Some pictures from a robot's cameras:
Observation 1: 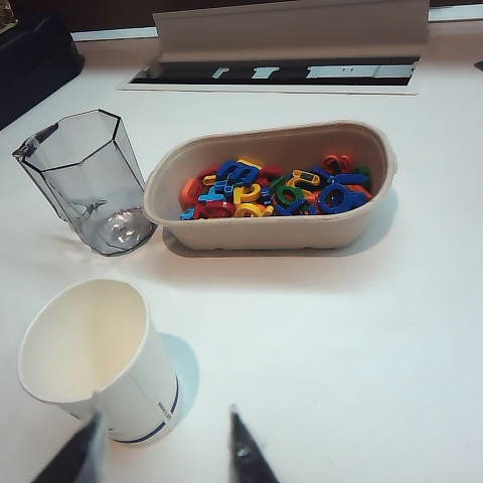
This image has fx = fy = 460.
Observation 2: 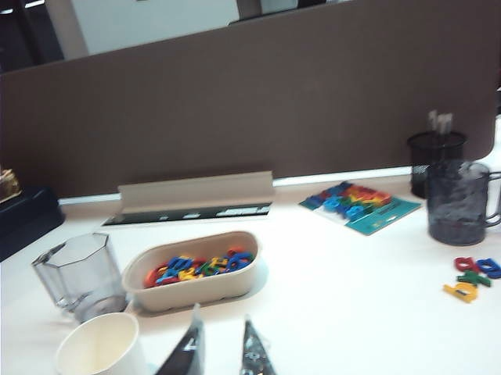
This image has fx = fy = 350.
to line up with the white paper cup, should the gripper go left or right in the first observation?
Left.
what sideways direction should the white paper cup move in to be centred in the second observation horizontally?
Right.
